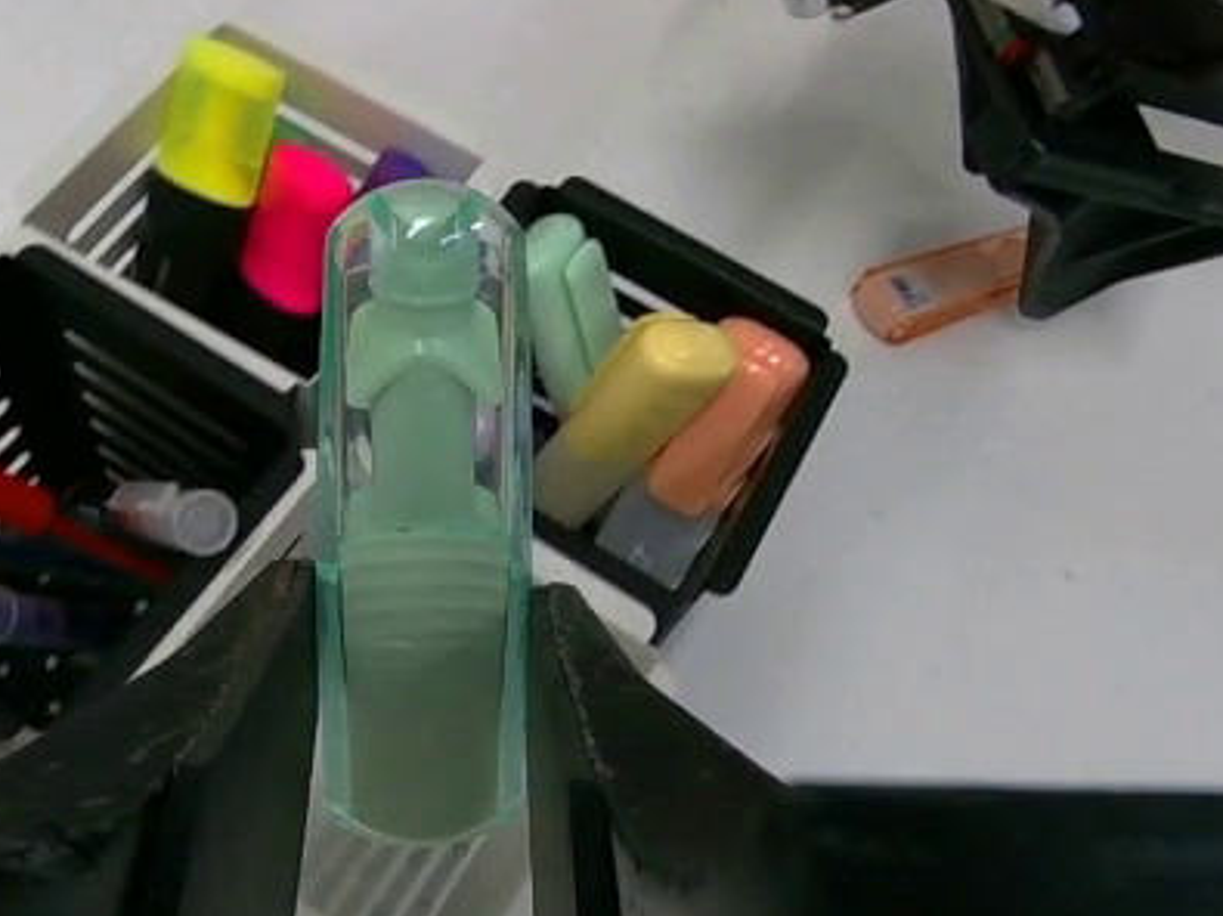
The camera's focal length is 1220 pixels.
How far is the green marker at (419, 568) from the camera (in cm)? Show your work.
Physical size: about 7.9 cm
Opposite edges: (419, 181), (419, 843)
Size in the image = 843 - 181 = 662 px
Distance from the camera = focal length * physical size / size in the image = 1220 * 7.9 / 662 = 14.6 cm
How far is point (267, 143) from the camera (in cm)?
28.8
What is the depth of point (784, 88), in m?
0.46
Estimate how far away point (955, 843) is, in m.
0.03
